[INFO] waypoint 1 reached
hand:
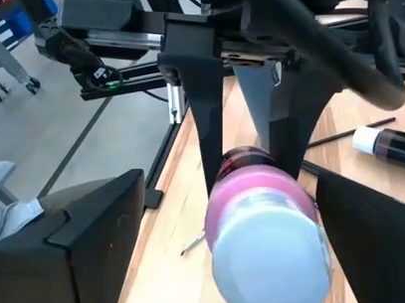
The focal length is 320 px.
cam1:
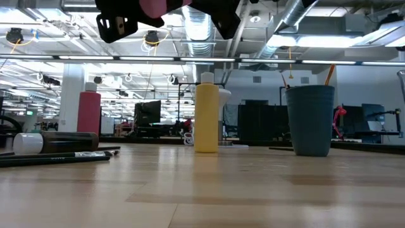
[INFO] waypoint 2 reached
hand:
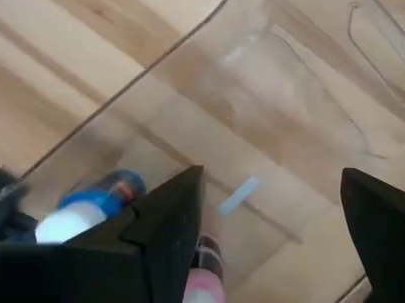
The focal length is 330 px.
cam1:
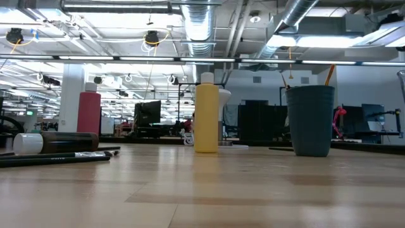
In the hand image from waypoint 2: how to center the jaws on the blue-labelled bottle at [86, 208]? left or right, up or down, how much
Left by 0.088 metres, down by 0.040 metres.

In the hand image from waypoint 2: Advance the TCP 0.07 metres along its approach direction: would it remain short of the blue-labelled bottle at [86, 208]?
No.

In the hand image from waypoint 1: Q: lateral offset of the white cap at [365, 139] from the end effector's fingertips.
Right by 0.159 metres.

